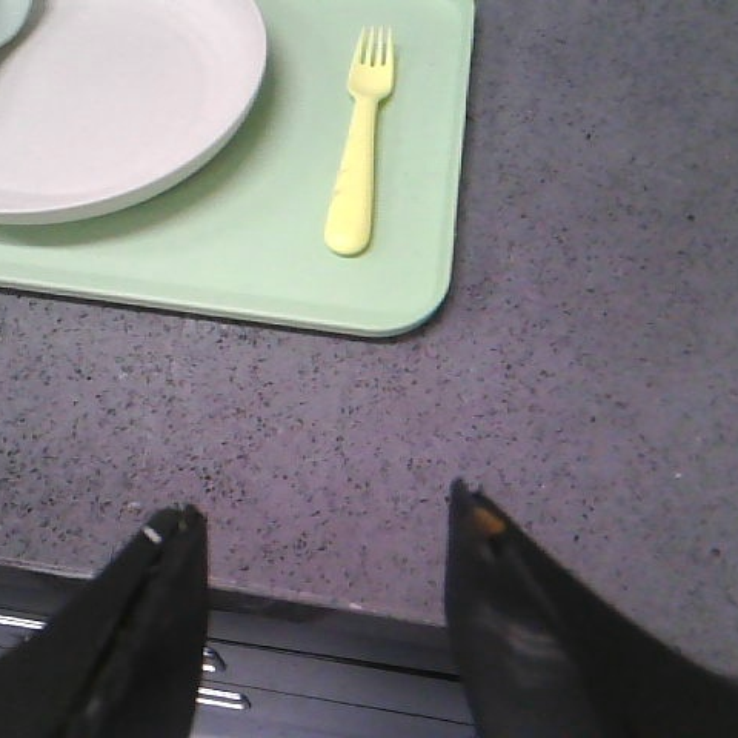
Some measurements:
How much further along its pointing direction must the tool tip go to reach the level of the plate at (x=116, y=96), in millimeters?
352

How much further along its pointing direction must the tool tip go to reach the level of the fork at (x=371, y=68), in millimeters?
366

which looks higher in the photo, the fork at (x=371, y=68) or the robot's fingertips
The fork at (x=371, y=68).

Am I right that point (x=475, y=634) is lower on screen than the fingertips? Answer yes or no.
Yes.

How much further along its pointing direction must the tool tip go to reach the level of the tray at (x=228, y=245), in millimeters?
271

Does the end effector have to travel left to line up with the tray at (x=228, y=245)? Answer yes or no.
Yes.

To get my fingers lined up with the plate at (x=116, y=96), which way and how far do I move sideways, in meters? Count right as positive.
-0.113

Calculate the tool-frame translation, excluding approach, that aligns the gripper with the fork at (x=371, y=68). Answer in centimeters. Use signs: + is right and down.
(3.1, -7.0)

